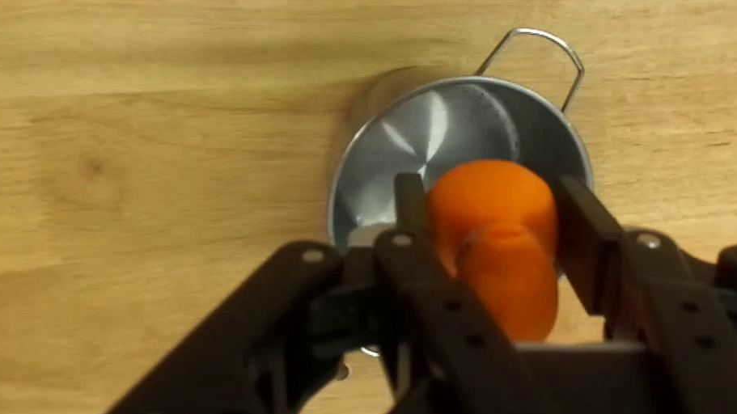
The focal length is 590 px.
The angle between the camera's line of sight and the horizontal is 70°.
